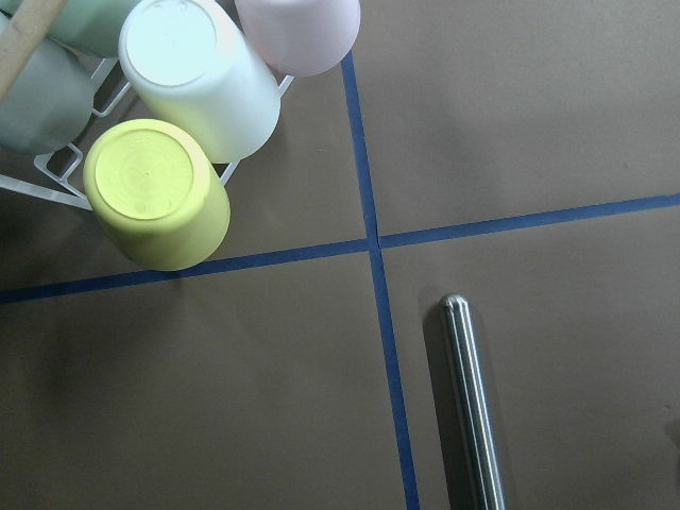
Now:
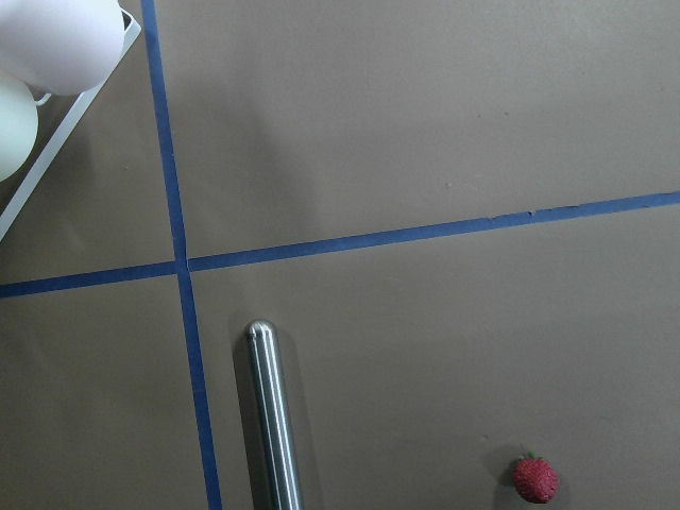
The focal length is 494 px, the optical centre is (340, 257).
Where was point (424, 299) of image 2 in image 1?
[606, 274]
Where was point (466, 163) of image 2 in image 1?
[644, 143]
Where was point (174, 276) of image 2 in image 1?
[366, 253]
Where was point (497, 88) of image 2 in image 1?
[671, 72]
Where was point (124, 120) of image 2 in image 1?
[317, 106]
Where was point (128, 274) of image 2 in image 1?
[322, 251]
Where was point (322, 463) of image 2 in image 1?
[511, 433]
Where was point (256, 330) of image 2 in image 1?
[453, 303]
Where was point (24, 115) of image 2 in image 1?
[275, 94]
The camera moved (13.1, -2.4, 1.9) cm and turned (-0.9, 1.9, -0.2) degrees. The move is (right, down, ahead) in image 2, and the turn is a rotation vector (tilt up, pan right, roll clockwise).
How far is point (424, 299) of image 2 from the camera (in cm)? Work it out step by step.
Same point in image 1: (606, 274)
Lens distortion: small
Without the rotation = (606, 274) rotated by (0.9, -1.9, 0.2) degrees = (585, 267)
Disparity in x = 585 − 424 = 161 px
Pixels from centre = 585 − 340 = 245 px
Depth = (focal length × move right − pixels from centre × move ahead) / disparity = (494 × 13.1 − 245 × 1.9) / 161 = (6471.4 − 465.5) / 161 = 6005.9 / 161 = 37.3 cm
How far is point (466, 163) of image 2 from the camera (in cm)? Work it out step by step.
Same point in image 1: (644, 143)
Lens distortion: small
Without the rotation = (644, 143) rotated by (0.9, -1.9, 0.2) degrees = (623, 138)
Disparity in x = 623 − 466 = 157 px
Pixels from centre = 623 − 340 = 283 px
Depth = (focal length × move right − pixels from centre × move ahead) / disparity = (494 × 13.1 − 283 × 1.9) / 157 = (6471.4 − 537.7) / 157 = 5933.7 / 157 = 37.8 cm
